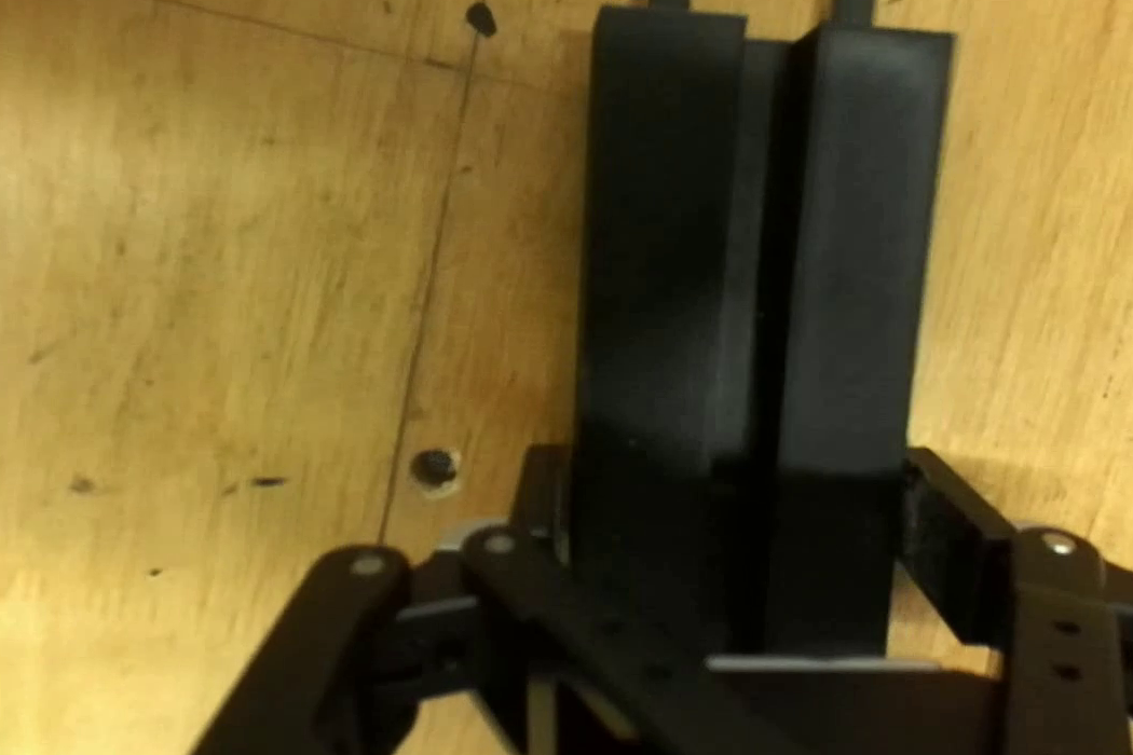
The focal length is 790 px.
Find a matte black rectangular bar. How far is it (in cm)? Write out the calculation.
Pixel: (867, 77)
Edge pixels: (787, 334), (914, 347)
Apparent size = √((914 - 787)² + (347 - 334)²) = 128 px
Physical size ≈ 2.4 cm
Distance from the camera = focal length × physical size / apparent size = 790 × 2.4 / 128 = 14.8 cm
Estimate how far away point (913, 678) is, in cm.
9.4
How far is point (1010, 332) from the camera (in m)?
0.167
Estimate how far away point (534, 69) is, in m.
0.155
